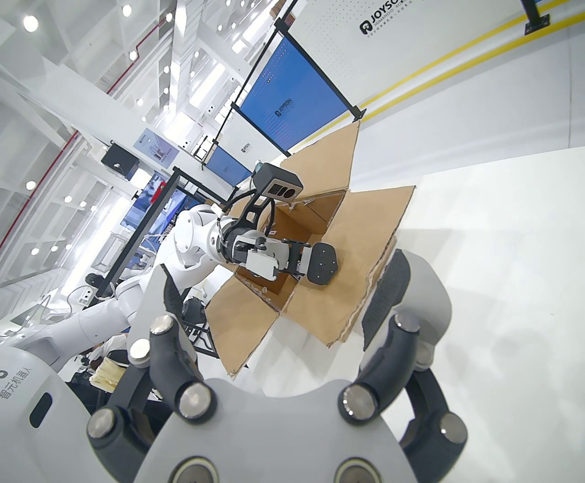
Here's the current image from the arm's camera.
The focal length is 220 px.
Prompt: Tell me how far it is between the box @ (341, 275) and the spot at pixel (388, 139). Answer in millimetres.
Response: 1842 mm

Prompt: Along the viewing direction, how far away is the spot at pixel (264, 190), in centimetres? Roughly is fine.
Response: 30 cm

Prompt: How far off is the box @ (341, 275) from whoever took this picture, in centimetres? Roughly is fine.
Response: 32 cm

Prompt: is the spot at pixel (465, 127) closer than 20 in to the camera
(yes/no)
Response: no

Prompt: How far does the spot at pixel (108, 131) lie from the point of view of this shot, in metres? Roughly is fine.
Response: 3.44 m

